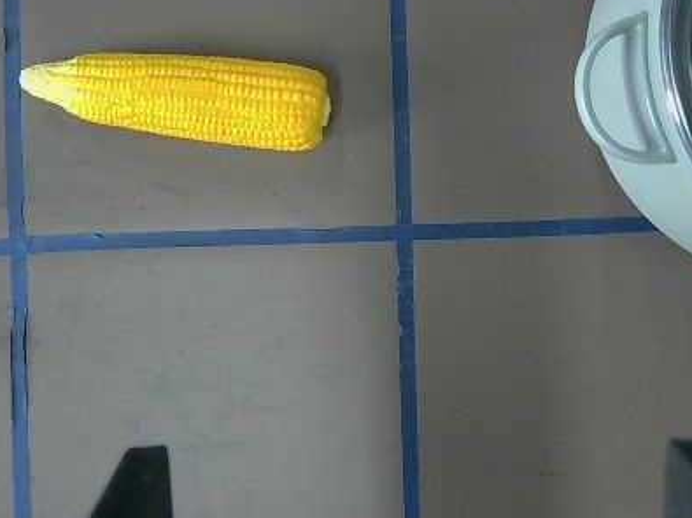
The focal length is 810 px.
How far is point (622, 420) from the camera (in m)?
0.50
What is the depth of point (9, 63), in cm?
50.2
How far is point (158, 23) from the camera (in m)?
0.50
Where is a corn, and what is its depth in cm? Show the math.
Location: (267, 105)
Opposite edges: (19, 79), (330, 111)
Apparent size = sqrt((330 - 19)**2 + (111 - 79)**2) = 313 px
True size ~ 18.4 cm
Distance = focal length * true size / apparent size = 810 * 18.4 / 313 = 47.6 cm
